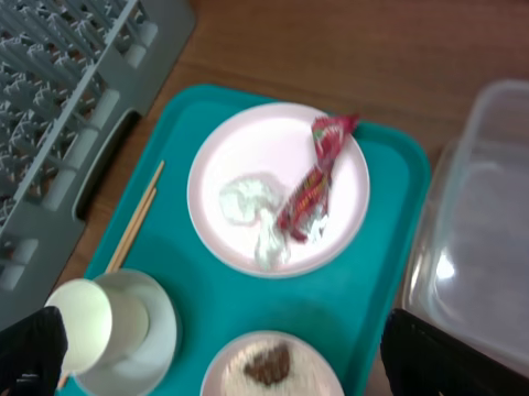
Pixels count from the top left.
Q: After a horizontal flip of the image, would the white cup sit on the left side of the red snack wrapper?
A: no
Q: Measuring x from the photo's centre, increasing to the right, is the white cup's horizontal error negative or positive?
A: negative
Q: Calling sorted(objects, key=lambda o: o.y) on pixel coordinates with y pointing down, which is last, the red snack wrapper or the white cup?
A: the white cup
